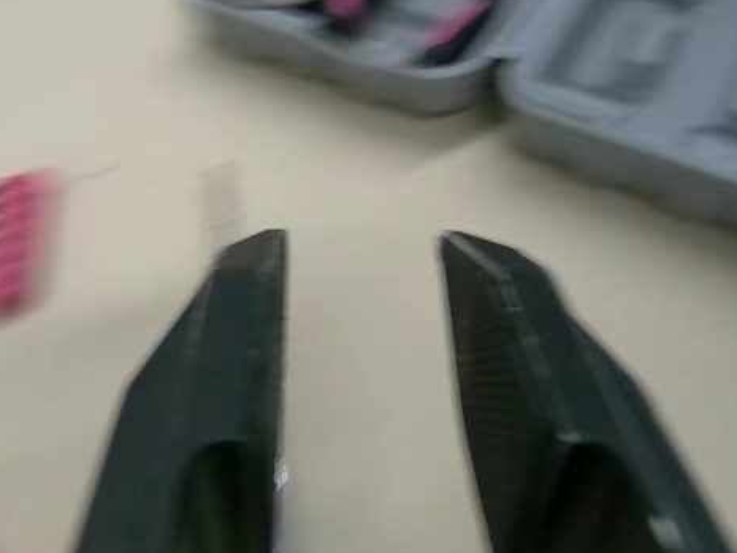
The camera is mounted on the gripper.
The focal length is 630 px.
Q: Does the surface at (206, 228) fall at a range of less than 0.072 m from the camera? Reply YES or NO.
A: NO
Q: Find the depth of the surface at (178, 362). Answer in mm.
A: 65
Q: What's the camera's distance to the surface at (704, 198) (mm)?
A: 149
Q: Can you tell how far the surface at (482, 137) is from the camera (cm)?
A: 17.4
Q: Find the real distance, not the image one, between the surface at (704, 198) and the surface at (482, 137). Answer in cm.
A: 5.8
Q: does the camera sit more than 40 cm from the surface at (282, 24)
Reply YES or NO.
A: NO
